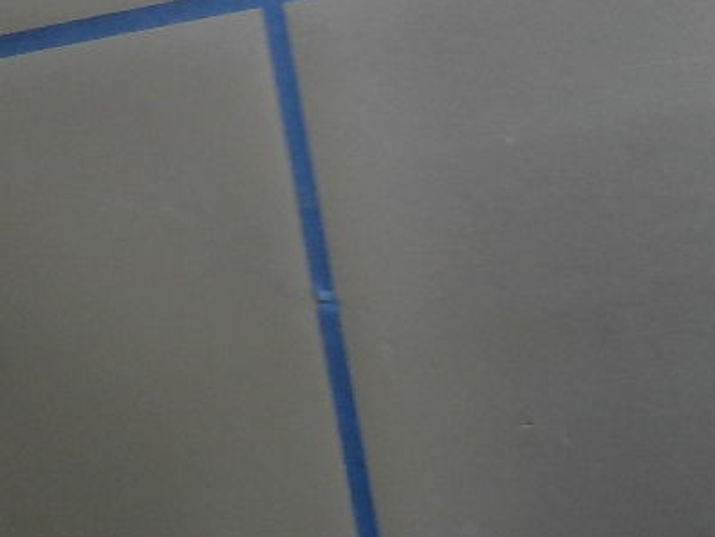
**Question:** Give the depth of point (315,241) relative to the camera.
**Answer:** Somewhere near 15 in.

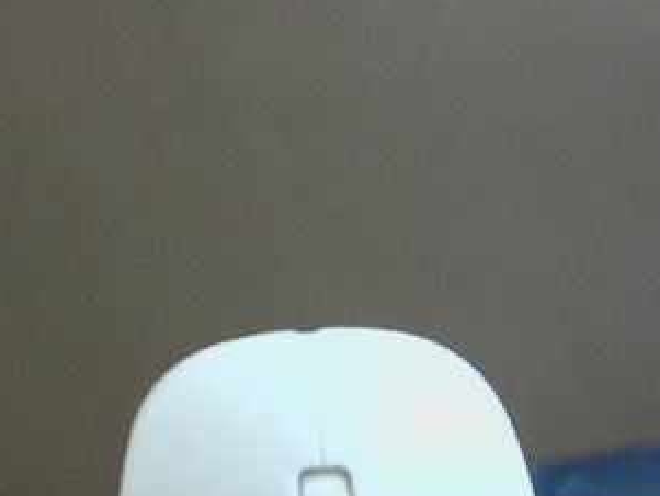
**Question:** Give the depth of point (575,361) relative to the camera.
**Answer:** Somewhere near 7 in.

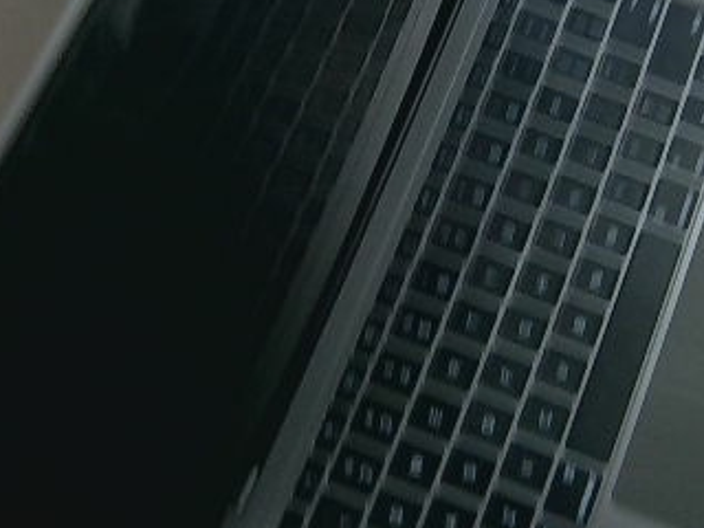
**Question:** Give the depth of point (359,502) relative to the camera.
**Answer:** Somewhere near 14 in.

